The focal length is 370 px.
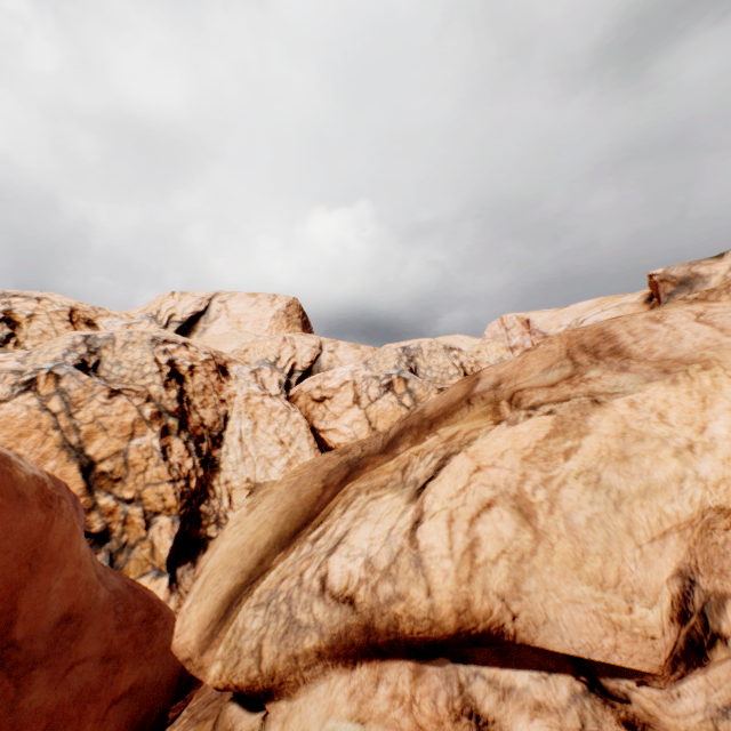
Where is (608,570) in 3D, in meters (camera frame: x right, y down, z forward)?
(2.34, 1.97, 3.52)

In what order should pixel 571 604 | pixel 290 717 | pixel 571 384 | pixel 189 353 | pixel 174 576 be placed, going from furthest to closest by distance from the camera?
pixel 189 353, pixel 174 576, pixel 571 384, pixel 290 717, pixel 571 604

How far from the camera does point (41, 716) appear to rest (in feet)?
19.0

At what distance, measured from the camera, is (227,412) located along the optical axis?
31.4m

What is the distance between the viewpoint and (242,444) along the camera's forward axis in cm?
3091

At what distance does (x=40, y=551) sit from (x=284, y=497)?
14.3 ft

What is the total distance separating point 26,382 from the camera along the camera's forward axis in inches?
911

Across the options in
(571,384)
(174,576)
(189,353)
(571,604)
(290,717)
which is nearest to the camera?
(571,604)

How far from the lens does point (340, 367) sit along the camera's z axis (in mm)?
40594

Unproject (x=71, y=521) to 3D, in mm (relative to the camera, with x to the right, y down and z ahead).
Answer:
(-6111, 3239, 7594)

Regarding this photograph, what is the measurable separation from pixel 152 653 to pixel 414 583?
877cm

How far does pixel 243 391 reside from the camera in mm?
33750

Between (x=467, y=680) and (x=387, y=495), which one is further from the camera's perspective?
(x=387, y=495)

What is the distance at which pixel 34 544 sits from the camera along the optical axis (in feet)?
21.3

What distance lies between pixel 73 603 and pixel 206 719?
10.9ft

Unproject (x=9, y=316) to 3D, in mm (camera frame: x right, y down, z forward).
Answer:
(-55547, -7579, 57062)

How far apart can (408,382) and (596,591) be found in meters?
34.1

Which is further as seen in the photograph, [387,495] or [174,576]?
[174,576]

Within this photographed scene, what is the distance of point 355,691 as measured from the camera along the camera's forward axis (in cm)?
479

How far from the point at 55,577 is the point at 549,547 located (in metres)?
8.49

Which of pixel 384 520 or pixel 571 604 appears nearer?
pixel 571 604

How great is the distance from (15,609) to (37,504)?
5.44 feet

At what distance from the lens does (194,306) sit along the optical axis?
7000 cm
